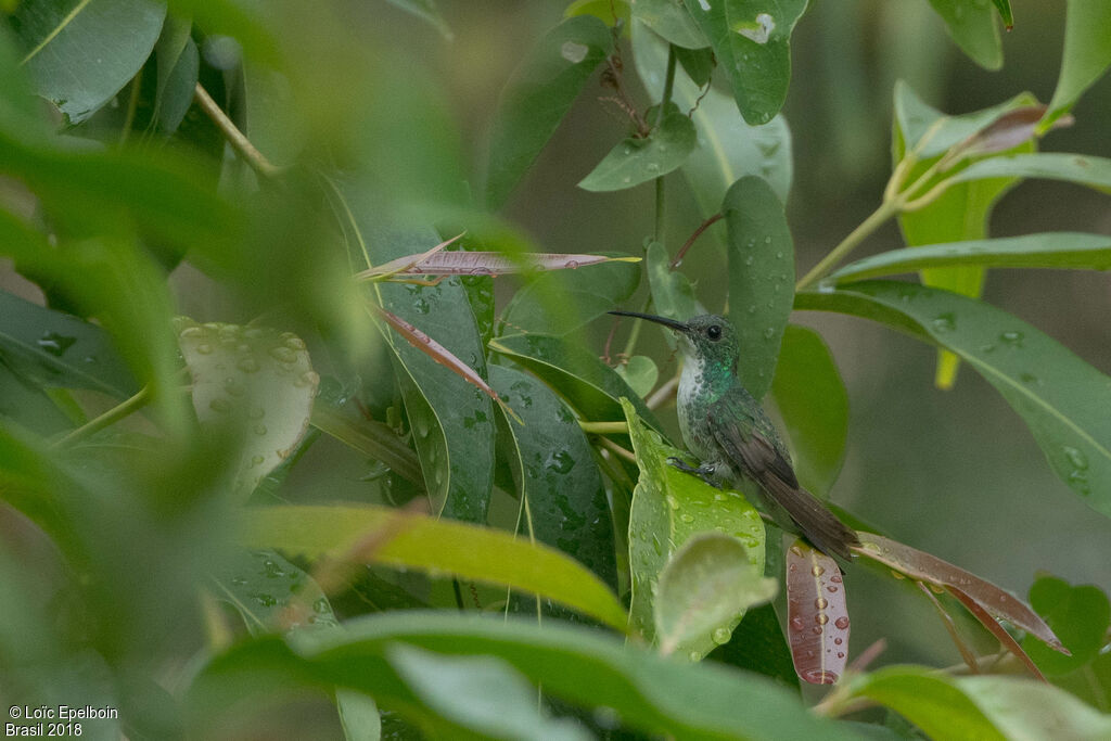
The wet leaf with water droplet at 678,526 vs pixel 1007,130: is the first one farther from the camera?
No
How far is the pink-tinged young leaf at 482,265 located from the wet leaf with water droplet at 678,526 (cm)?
7.5
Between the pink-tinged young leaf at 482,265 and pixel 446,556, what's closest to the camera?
pixel 446,556
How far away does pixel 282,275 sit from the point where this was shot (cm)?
20.9
